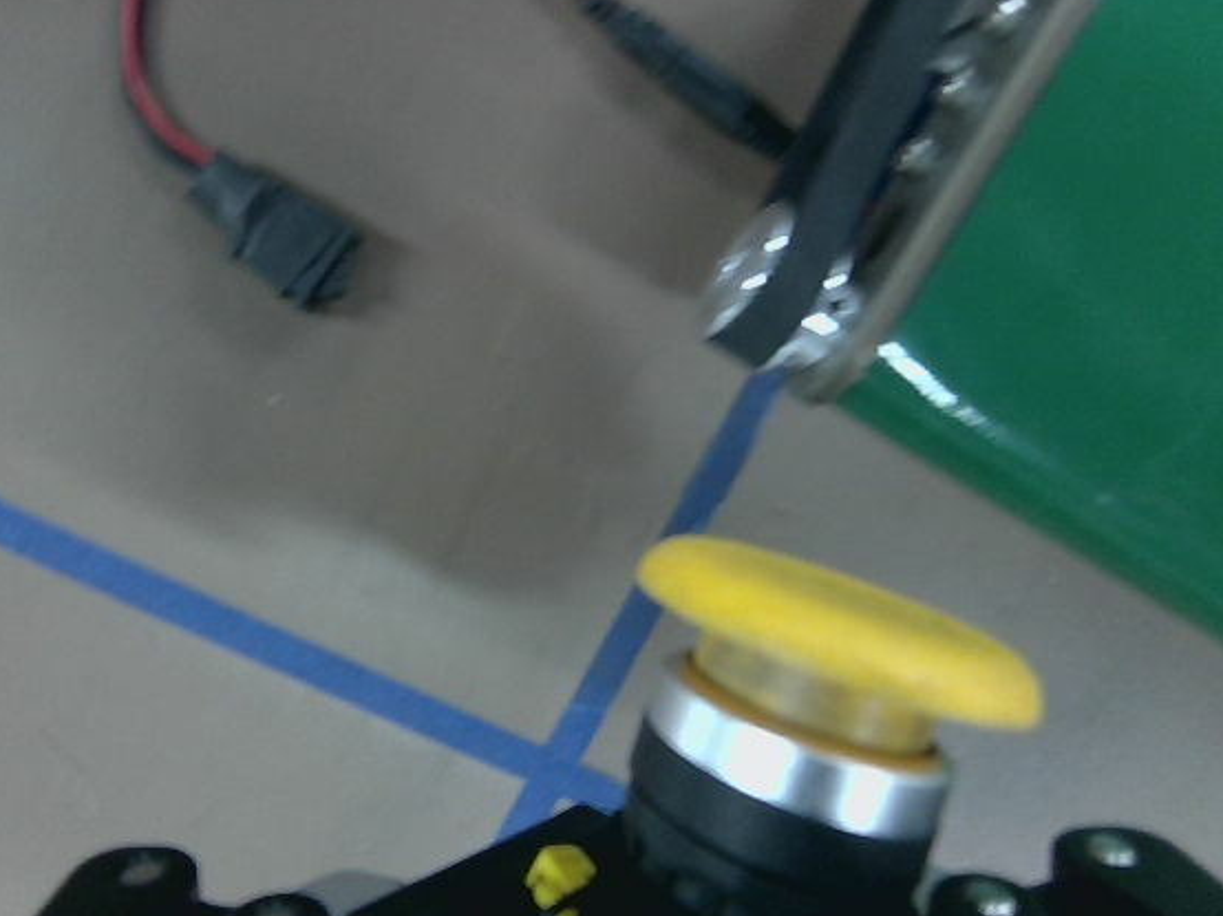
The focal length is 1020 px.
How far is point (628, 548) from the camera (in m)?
0.26
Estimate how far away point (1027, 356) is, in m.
0.18
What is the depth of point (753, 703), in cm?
12.1
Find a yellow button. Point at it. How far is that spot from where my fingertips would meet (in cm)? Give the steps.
Where the fingertips would meet: pixel (603, 798), depth ~ 16.0 cm
Yellow button: pixel (839, 627), depth ~ 11.9 cm
Ahead = object depth - fingertip depth = 11.9 - 16.0 = -4.1 cm
Right of the fingertips ~ 2.4 cm
Down from the fingertips ~ -3.5 cm
Distance = sqrt(ahead**2 + right**2 + down**2) = sqrt((-4.1)**2 + 2.4**2 + (-3.5)**2) = 5.9 cm
